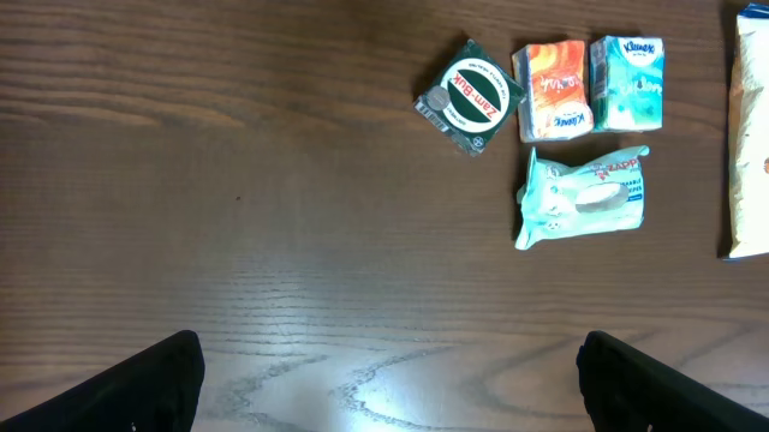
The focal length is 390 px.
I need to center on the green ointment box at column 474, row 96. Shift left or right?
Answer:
right
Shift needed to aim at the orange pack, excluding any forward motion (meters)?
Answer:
0.124 m to the right, then 0.045 m up
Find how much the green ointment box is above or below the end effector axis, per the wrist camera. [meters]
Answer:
0.024 m up
